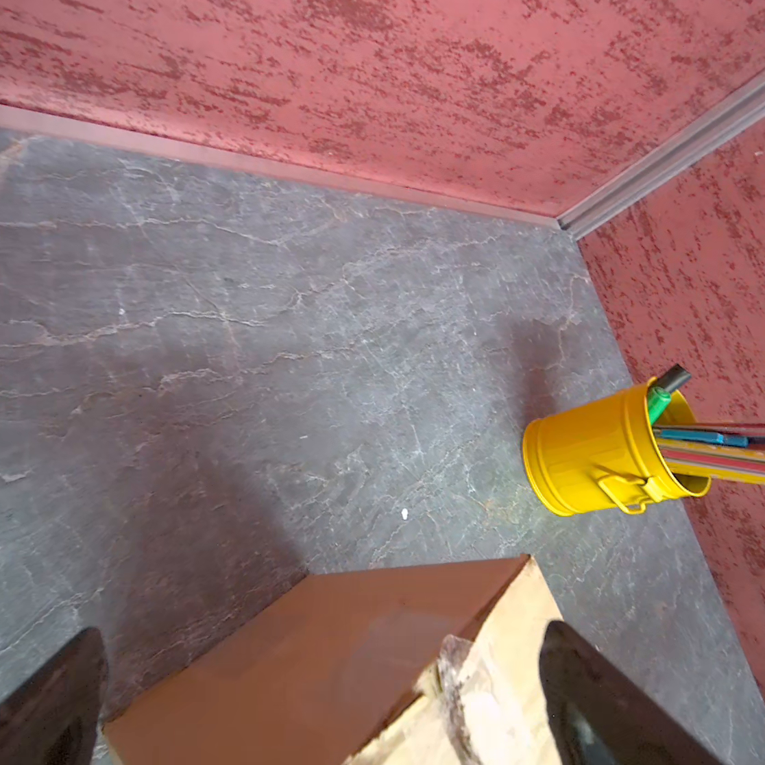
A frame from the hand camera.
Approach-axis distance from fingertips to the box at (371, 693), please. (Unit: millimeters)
21 millimeters

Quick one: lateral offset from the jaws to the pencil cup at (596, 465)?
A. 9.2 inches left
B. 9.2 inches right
B

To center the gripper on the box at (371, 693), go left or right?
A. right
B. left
A

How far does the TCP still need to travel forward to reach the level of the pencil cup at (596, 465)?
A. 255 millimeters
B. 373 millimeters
A

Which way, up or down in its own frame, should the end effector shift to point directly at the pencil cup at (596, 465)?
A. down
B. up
A

